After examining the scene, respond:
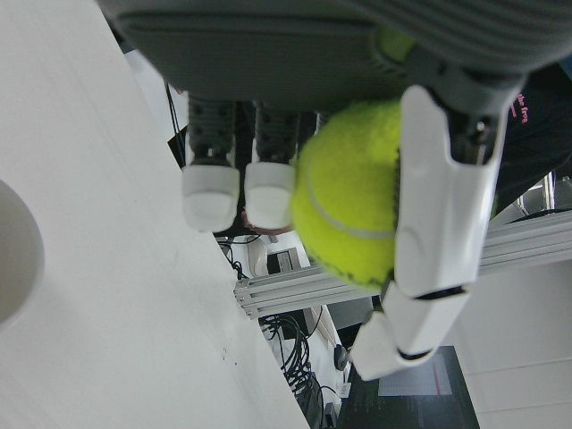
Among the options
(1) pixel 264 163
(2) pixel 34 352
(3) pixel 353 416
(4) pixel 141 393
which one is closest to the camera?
(1) pixel 264 163

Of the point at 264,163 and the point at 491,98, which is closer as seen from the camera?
the point at 491,98

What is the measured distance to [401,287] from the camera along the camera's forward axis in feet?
0.308

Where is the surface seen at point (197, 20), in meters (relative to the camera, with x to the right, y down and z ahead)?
(-0.017, -0.036, 0.076)

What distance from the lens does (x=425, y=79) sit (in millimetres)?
76

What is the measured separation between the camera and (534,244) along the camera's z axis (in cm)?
56.6

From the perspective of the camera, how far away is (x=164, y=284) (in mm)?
518

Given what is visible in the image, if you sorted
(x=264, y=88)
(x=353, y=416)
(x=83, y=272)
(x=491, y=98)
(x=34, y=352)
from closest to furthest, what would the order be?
1. (x=491, y=98)
2. (x=264, y=88)
3. (x=34, y=352)
4. (x=83, y=272)
5. (x=353, y=416)

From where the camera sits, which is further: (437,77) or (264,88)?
(264,88)

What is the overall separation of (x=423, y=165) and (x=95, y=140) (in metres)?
0.455

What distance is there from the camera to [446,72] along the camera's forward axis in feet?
0.235

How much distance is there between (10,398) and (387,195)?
338 mm

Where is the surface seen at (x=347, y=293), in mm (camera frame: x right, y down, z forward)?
(96, 130, 662)

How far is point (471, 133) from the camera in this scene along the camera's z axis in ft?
0.247

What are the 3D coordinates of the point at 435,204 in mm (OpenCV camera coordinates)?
(29, -2, 81)

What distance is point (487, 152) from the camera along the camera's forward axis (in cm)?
7.7

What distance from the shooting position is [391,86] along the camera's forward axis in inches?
3.83

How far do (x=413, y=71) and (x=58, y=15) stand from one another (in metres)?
0.503

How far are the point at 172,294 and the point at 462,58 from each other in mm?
514

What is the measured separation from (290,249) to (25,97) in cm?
81.4

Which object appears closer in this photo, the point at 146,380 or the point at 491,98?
the point at 491,98

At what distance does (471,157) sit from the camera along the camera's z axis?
0.077 meters

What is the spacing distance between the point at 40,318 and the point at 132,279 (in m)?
0.125
